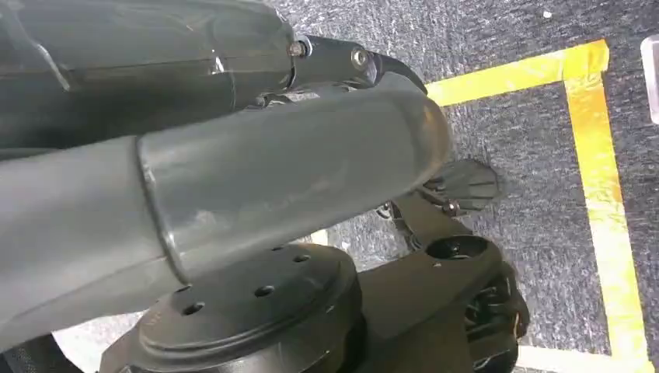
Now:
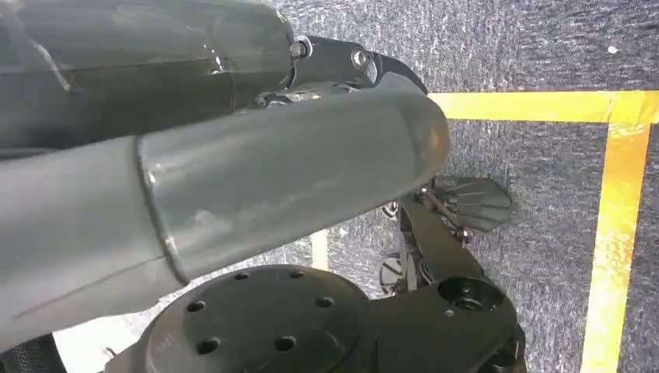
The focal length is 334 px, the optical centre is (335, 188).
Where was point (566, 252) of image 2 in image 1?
[561, 212]
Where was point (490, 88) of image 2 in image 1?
[449, 74]
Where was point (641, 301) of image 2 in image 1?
[644, 242]
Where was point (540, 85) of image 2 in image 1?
[493, 60]
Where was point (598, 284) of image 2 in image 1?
[599, 236]
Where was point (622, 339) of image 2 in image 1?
[638, 286]
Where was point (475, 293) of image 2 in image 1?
[463, 248]
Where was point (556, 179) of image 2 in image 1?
[531, 143]
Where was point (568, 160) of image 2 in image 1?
[537, 123]
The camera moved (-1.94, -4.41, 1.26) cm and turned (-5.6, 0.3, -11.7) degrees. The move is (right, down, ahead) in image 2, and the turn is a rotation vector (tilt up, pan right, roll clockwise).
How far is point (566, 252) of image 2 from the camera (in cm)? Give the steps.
Same point in image 1: (561, 212)
Lens distortion: small
Corrected for the turn = (561, 212) rotated by (5.6, -0.3, 11.7) degrees = (550, 224)
Disparity in y = 224 - 252 = -28 px
Pixels from centre = 224 - 188 = 36 px
Depth = (focal length · move down - pixels from centre · move ahead) / disparity = (334 · (-4.41) - 36 · 1.26) / (-28) = (-1472.94 - 45.36) / (-28) = -1518.3 / (-28) = 54.2 cm
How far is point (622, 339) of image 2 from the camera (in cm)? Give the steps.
Same point in image 1: (638, 286)
Lens distortion: small
Corrected for the turn = (638, 286) rotated by (5.6, -0.3, 11.7) degrees = (603, 308)
Disparity in y = 308 - 339 = -31 px
Pixels from centre = 308 - 188 = 120 px
Depth = (focal length · move down - pixels from centre · move ahead) / disparity = (334 · (-4.41) - 120 · 1.26) / (-31) = (-1472.94 - 151.2) / (-31) = -1624.14 / (-31) = 52.4 cm
